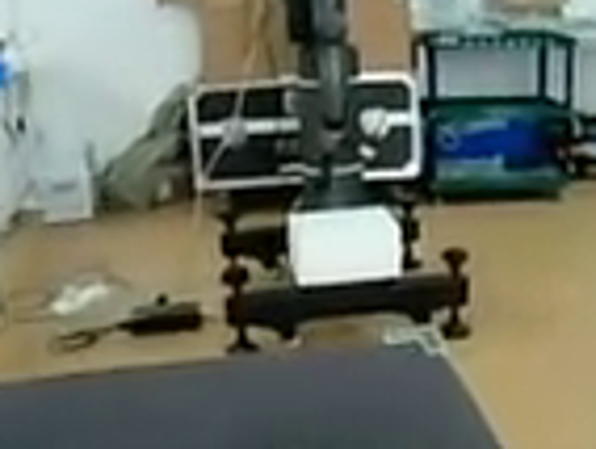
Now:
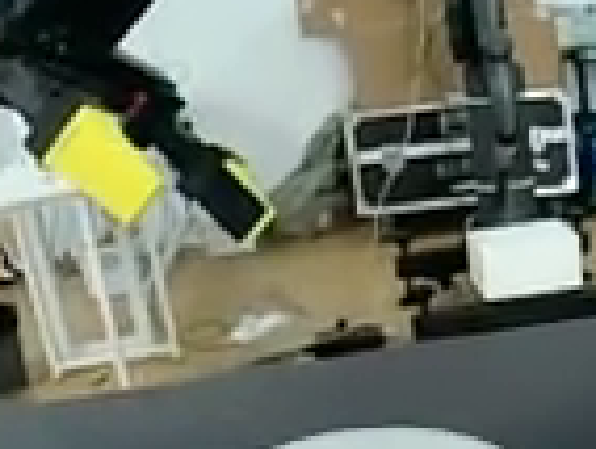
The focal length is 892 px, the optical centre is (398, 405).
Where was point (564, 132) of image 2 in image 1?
[409, 116]
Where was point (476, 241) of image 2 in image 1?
[297, 224]
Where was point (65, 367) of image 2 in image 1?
out of view
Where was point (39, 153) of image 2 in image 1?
out of view
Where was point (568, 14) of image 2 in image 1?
out of view
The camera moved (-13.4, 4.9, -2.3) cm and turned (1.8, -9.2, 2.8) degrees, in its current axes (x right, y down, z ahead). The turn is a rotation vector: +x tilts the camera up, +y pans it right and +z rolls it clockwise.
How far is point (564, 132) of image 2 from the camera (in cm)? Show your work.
Match in image 1: (409, 116)
Lens distortion: too large to triangulate
Estimated depth ≈ 346.6 cm
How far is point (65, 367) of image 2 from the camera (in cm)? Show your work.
Match in image 1: out of view, so can't triangulate
Estimated depth ≈ 286.8 cm
